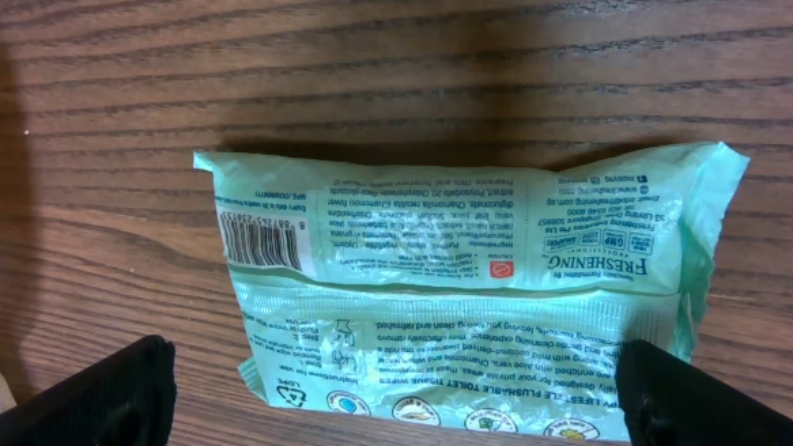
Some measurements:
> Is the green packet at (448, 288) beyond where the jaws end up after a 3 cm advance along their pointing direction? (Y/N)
N.
